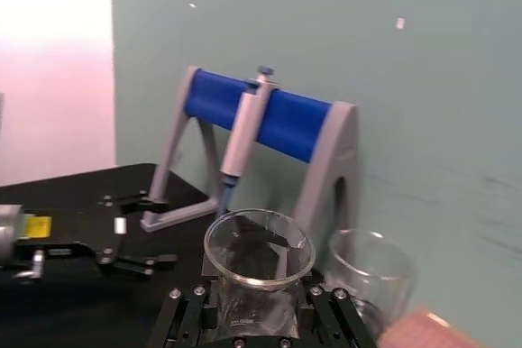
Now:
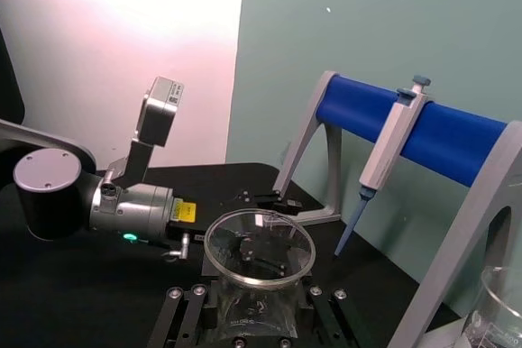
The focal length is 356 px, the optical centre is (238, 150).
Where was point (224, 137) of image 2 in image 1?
[111, 140]
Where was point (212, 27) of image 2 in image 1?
[81, 25]
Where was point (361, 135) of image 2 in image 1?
[223, 126]
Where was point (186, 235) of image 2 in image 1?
[39, 252]
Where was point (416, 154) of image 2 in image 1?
[270, 139]
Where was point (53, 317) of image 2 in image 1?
out of view
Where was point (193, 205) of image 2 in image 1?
[47, 218]
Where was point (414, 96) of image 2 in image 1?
[258, 85]
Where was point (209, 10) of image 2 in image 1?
[76, 7]
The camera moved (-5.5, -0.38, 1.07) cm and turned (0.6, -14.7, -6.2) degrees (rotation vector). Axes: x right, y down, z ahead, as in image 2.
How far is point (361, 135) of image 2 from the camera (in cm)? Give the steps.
Same point in image 1: (223, 126)
Lens distortion: small
Without the rotation = (223, 126) rotated by (-0.6, 14.7, 6.2) degrees = (318, 133)
Parallax in x = 318 - 361 = -43 px
Pixels from centre = 318 - 238 = 80 px
Depth = (focal length * move right - pixels from centre * move ahead) / parallax = (356 * (-5.5) - 80 * 1.07) / (-43) = (-1958 - 85.6) / (-43) = -2043.6 / (-43) = 47.5 cm
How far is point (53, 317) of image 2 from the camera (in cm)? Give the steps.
Same point in image 1: out of view, so can't triangulate
Depth by eye: about 38.6 cm
